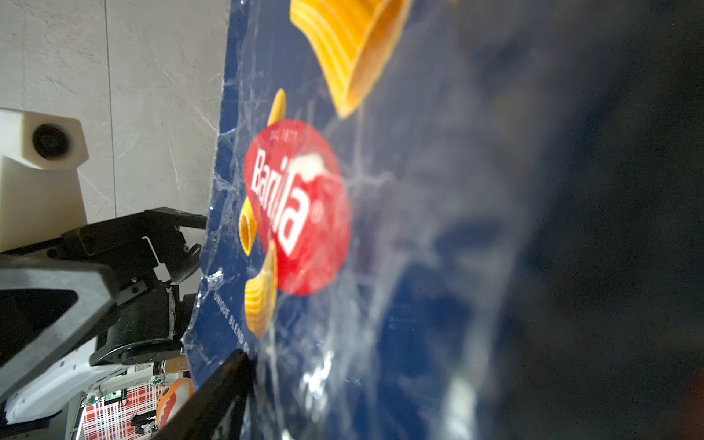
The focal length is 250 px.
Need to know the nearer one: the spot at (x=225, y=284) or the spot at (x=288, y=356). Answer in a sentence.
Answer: Of the spot at (x=225, y=284) and the spot at (x=288, y=356), nearest the camera position is the spot at (x=288, y=356).
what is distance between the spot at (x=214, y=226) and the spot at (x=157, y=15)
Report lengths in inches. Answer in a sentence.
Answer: The spot at (x=214, y=226) and the spot at (x=157, y=15) sit about 21.3 inches from each other.
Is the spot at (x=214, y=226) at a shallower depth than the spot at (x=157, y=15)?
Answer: Yes.
